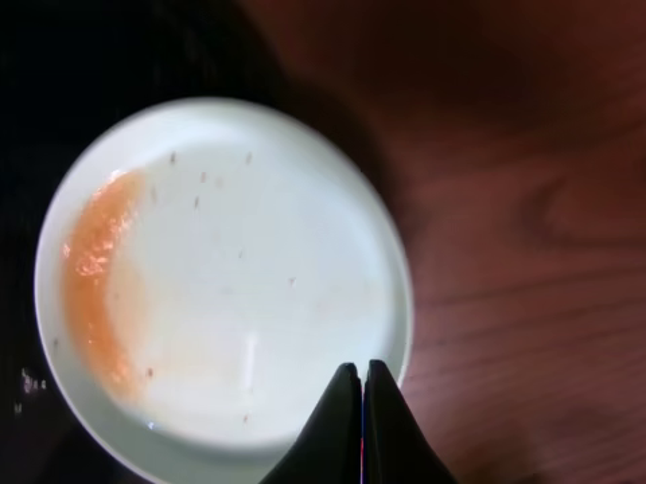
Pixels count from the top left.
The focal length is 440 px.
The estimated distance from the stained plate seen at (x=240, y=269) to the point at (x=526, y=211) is 6.1 in.
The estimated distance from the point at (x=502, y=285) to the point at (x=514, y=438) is 3.6 in.
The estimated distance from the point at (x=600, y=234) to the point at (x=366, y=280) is 5.6 in.
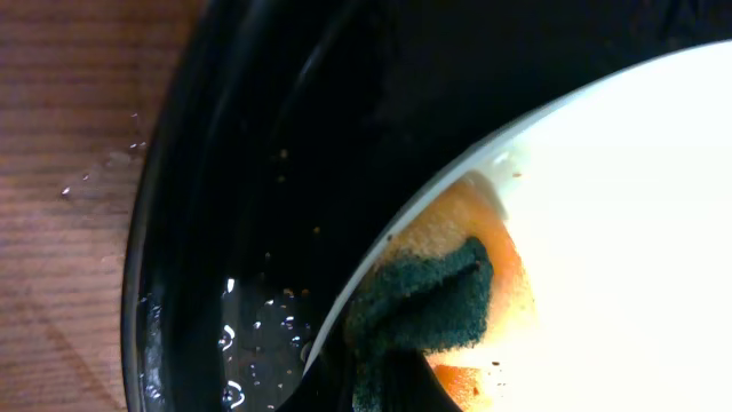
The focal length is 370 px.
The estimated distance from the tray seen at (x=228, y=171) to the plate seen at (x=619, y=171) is 4.0 in.
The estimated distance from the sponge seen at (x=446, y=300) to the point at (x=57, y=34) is 3.8 in.
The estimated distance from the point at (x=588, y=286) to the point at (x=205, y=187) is 4.4 in.
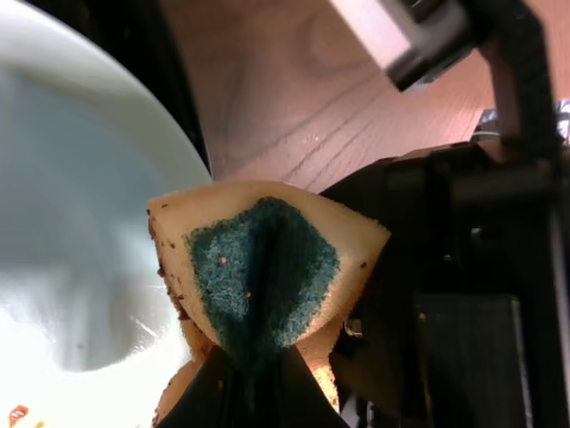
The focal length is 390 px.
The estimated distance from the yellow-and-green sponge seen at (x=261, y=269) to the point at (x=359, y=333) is 1.5 in.
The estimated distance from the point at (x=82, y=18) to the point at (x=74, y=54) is 0.9 in.
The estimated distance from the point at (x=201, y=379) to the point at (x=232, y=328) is 0.4 in.
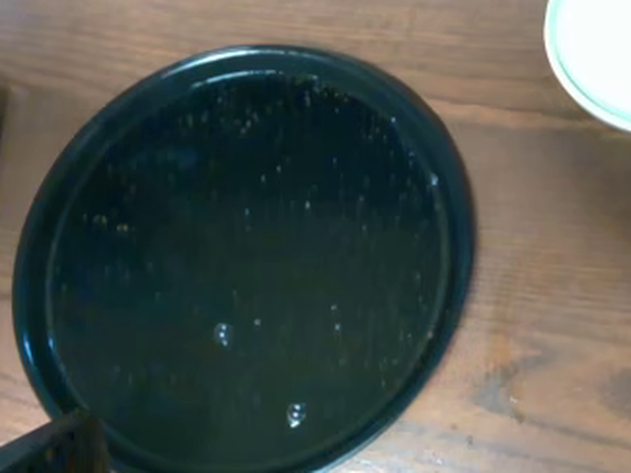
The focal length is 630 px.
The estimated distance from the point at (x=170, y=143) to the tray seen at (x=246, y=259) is 5.2 in.
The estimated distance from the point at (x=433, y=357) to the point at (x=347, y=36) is 11.7 in.
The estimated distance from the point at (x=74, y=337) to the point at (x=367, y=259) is 9.5 in.
